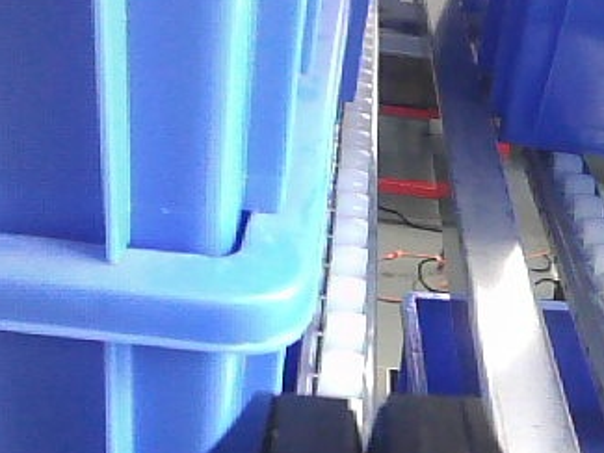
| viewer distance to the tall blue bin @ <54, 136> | 0.208 metres |
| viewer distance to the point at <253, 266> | 0.221 metres |
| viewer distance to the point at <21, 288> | 0.209 metres |
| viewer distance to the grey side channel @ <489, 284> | 0.517 metres |
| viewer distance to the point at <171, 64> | 0.202 metres |
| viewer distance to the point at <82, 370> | 0.230 metres |
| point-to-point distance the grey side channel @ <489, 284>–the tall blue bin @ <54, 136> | 0.352 metres |
